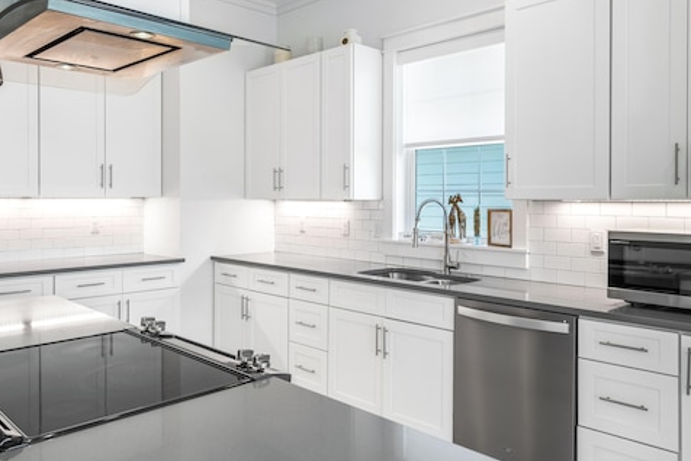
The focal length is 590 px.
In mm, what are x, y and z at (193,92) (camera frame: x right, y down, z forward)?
(-1145, -1046, 4367)

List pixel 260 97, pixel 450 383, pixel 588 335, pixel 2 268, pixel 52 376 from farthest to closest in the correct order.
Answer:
pixel 260 97 > pixel 2 268 > pixel 450 383 > pixel 588 335 > pixel 52 376

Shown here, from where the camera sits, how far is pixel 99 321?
2.16 metres

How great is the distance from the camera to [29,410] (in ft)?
4.22

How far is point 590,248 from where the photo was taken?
3.08 meters

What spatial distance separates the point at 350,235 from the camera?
173 inches

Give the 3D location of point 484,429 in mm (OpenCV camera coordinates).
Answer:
(654, 943, 2883)

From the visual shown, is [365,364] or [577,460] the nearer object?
[577,460]

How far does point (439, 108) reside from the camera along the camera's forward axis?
3.84 metres

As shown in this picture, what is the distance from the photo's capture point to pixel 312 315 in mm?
3793

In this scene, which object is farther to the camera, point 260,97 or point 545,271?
point 260,97

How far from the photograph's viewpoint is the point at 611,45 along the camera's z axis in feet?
8.69

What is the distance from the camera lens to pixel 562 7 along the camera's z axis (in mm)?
2782

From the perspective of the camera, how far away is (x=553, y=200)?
3.14 meters

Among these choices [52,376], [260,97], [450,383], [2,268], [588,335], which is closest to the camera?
[52,376]

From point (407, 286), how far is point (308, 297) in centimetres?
86

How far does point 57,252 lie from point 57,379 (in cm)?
305

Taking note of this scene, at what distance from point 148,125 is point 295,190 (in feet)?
4.05

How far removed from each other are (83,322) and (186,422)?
108 cm

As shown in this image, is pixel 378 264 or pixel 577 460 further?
pixel 378 264

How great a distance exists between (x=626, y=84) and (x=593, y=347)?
3.75ft

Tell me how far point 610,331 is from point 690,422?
0.40 meters

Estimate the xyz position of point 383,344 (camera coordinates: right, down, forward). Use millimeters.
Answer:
(213, 636, 3366)
